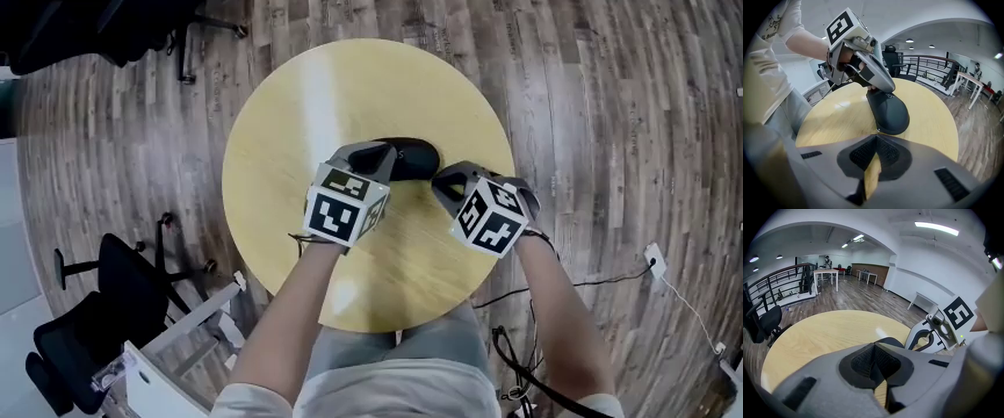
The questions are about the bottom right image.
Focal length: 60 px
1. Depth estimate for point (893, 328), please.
Roughly 24.4 centimeters.
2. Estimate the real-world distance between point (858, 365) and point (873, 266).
Estimated: 502.9 centimeters.
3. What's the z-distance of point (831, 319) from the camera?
Around 19.6 centimeters.
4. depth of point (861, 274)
439.6 centimeters or so.
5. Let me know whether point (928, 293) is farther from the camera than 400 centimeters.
No
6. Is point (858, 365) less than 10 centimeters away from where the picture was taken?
Yes
